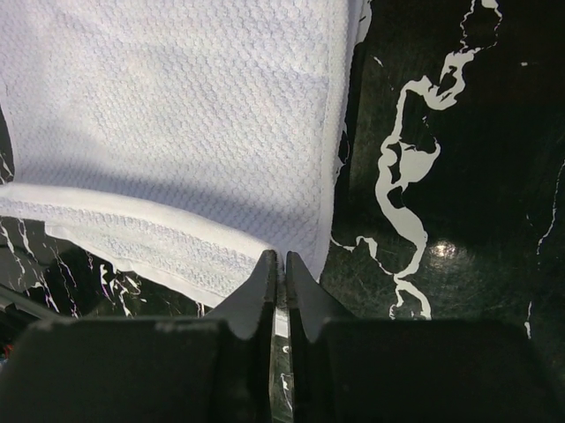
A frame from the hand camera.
Question: Would the towel located at [175, 125] remain out ahead of the end effector after it moves 39 millimetres forward? Answer in JSON.
Answer: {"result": true}

Question: Quick one: lateral offset from the jaws to the towel located at [175, 125] (millimeters)? Answer in JSON. Count left as positive.
Answer: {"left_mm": 55}

